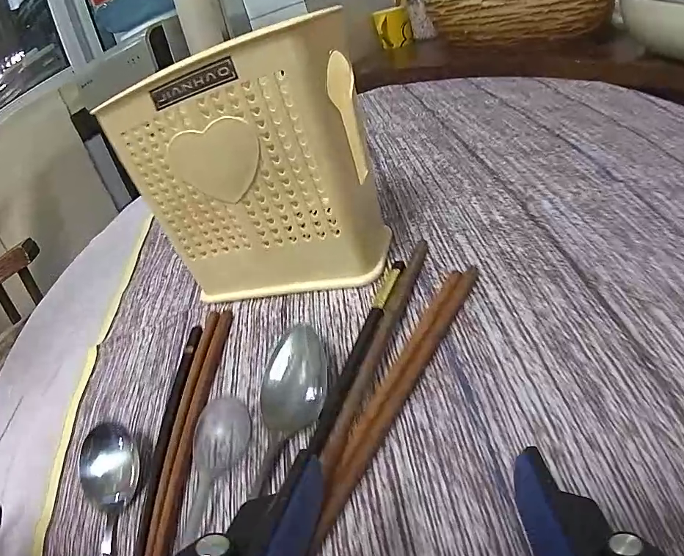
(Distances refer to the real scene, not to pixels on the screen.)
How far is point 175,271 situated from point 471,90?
1.365ft

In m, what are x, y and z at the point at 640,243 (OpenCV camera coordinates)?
(0.173, -0.026, 0.224)

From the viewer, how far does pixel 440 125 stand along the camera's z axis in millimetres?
448

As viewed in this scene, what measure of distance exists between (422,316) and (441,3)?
0.719 metres

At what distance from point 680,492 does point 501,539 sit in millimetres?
70

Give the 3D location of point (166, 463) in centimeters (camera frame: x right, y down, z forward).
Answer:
(-9.0, 8.7, 19.8)

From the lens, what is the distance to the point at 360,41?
990mm

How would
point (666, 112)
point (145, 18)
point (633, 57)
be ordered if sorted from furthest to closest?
point (145, 18) > point (633, 57) > point (666, 112)

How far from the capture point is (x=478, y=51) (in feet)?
2.426

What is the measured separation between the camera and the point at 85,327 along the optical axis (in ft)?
1.144

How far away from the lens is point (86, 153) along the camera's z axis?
3.107 feet

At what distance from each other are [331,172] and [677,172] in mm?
266

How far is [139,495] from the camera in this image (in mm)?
194

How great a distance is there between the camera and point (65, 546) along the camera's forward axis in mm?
178

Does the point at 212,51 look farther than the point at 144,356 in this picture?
No

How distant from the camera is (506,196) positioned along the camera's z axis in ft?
0.990

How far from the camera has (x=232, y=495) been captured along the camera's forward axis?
178 mm

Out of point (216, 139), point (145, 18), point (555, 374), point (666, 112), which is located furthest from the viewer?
point (145, 18)

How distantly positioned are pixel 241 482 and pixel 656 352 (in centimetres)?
19.7

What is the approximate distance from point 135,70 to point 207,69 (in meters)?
0.735

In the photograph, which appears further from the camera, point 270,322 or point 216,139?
point 270,322

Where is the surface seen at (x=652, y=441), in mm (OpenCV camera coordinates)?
(118, 60, 134)

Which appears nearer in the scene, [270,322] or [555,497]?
[555,497]
